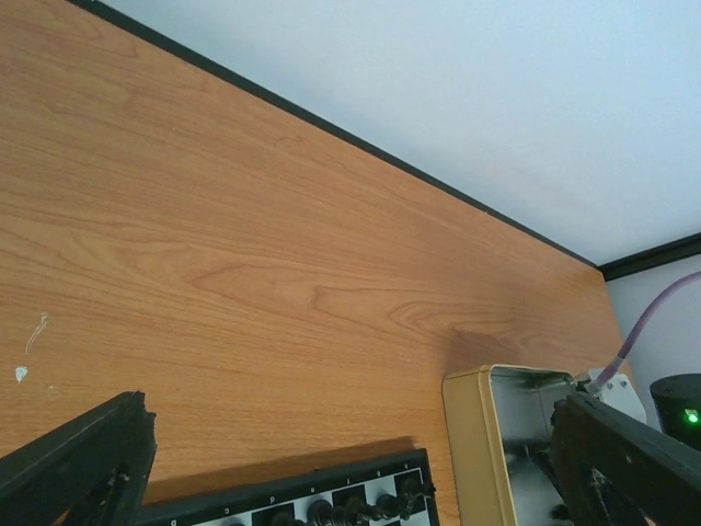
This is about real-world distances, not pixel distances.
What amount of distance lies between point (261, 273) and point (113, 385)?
138 millimetres

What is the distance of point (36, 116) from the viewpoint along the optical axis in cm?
29.0

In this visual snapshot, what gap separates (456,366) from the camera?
18.53 inches

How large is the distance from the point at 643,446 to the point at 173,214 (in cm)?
32.3

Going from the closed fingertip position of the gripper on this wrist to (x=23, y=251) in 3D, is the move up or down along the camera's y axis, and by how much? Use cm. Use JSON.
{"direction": "up", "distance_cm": 4.3}

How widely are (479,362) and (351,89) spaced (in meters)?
0.34

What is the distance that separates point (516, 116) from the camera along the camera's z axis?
50.5 centimetres

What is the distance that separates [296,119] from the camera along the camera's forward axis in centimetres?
45.1

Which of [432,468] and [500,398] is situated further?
[500,398]

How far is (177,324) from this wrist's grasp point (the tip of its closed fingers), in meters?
0.24

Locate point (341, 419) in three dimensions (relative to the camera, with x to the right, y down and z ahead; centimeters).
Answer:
(-0.5, 12.9, 35.5)

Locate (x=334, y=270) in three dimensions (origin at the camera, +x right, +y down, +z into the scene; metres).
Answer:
(-0.012, 0.006, 0.410)

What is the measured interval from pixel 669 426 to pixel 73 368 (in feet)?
1.37

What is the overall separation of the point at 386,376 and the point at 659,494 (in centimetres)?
34.4

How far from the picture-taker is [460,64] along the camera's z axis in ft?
1.43

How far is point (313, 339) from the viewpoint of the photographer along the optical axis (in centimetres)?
36.7

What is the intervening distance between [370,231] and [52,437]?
0.40 meters

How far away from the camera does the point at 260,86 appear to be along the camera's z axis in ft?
1.50

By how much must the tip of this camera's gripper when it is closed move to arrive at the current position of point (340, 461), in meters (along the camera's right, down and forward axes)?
(-0.007, 0.123, 0.245)

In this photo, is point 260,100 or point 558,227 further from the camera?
point 558,227

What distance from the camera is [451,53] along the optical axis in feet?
1.39

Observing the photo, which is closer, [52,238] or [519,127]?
[52,238]

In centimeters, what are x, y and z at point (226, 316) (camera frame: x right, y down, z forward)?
(-9.2, 3.9, 32.5)

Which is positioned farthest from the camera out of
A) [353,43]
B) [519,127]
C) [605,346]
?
[605,346]

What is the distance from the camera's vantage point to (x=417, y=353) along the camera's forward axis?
1.446 feet

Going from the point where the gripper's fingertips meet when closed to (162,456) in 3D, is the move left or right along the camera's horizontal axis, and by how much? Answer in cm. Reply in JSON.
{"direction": "left", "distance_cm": 11.6}

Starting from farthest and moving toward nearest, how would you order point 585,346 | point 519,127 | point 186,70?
point 585,346 → point 519,127 → point 186,70
